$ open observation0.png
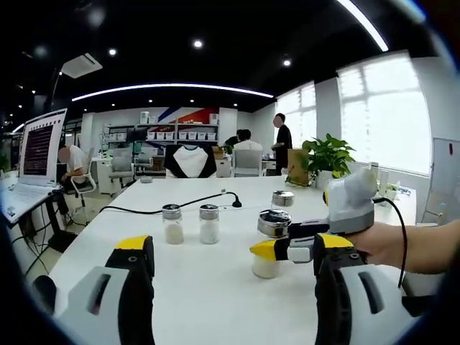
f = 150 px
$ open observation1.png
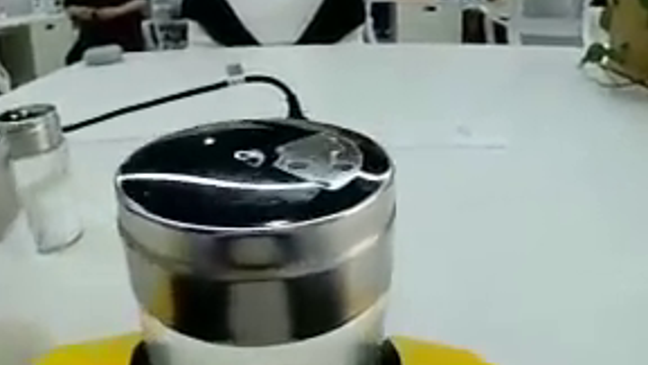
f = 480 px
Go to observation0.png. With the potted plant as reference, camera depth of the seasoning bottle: closer.
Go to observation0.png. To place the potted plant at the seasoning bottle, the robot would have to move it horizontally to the left in the image.
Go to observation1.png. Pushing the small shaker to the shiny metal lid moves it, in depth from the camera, closer
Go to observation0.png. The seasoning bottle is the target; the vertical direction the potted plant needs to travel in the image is down.
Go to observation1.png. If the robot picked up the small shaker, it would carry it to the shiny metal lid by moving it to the right in the frame.
